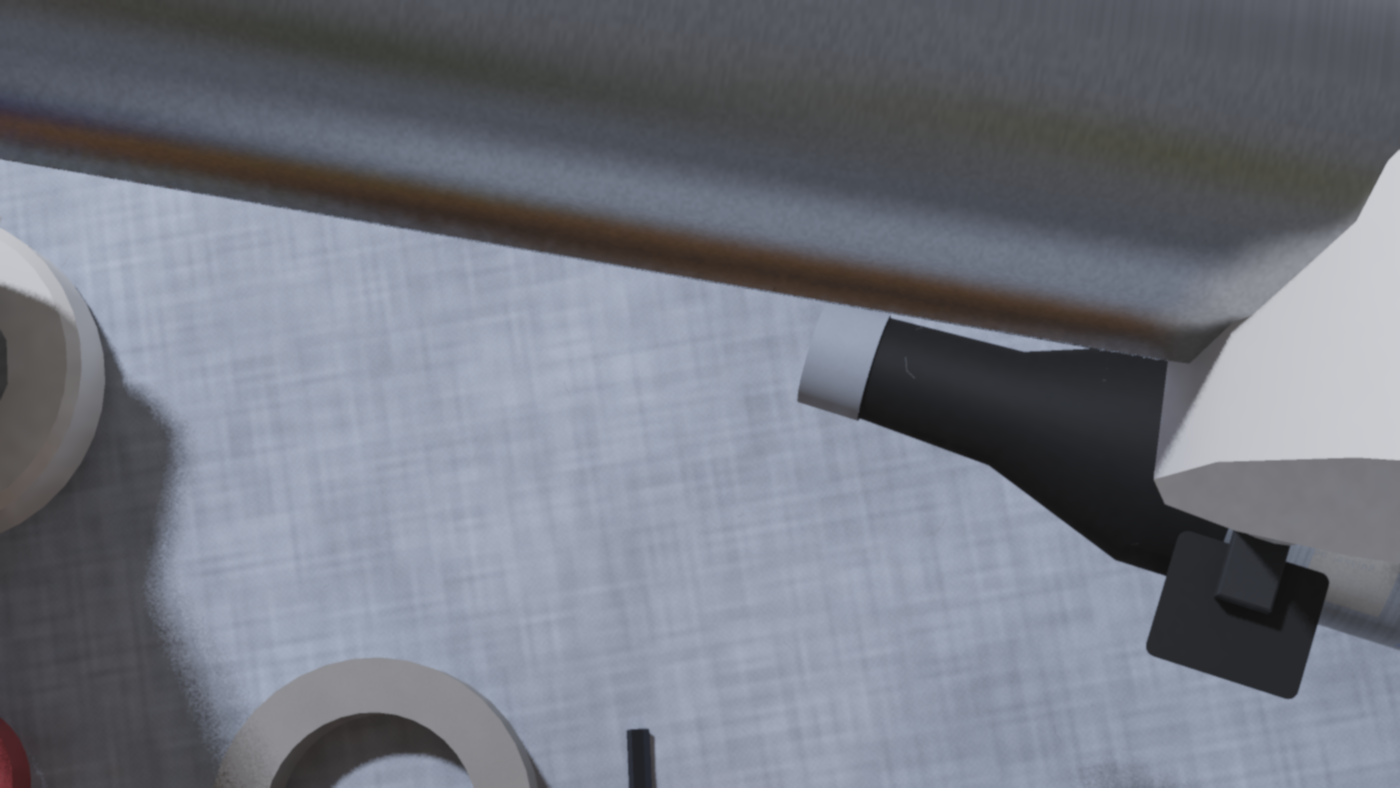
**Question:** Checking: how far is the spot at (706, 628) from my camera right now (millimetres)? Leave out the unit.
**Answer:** 792

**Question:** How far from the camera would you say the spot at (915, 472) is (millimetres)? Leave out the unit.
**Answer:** 798

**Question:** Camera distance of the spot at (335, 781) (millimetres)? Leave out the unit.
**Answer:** 788

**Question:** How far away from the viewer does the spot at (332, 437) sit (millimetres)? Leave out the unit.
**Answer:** 810

